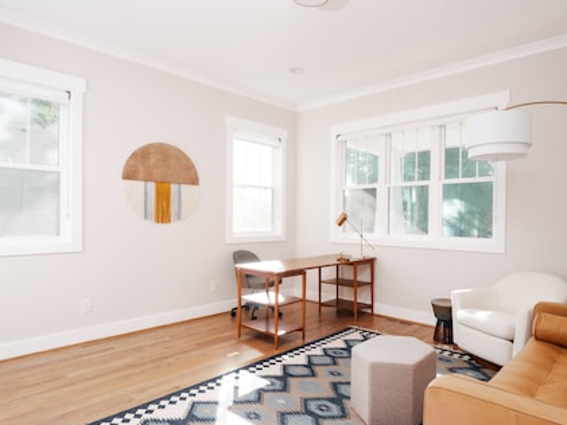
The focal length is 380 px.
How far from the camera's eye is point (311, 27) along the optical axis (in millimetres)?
3243

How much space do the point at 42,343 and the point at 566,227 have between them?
462cm

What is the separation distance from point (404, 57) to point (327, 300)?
3085 millimetres

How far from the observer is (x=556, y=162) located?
314 centimetres

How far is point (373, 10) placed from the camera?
115 inches

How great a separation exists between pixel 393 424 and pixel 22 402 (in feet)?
7.55

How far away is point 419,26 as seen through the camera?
122 inches

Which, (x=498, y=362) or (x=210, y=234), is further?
(x=210, y=234)

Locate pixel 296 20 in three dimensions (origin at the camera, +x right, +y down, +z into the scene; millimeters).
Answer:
(130, -1547, 3149)

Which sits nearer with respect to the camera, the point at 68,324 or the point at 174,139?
the point at 68,324

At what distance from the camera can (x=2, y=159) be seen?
3.39m

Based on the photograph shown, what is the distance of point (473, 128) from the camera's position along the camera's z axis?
2384 mm

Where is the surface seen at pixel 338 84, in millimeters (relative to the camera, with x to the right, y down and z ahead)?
(687, -1535, 4576)

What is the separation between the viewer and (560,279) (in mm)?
2900

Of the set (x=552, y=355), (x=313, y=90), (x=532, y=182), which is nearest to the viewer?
(x=552, y=355)

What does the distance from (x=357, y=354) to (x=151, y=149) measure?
2972mm

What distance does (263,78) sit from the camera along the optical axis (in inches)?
178

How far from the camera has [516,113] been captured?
2.28 meters

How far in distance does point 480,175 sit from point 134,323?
378 cm

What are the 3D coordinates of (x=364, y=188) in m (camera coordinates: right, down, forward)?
(1.05, -0.30, 4.76)

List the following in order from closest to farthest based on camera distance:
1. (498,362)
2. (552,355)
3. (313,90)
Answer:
(552,355)
(498,362)
(313,90)

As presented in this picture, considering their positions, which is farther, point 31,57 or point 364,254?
point 364,254

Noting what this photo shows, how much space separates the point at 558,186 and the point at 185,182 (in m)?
3.70
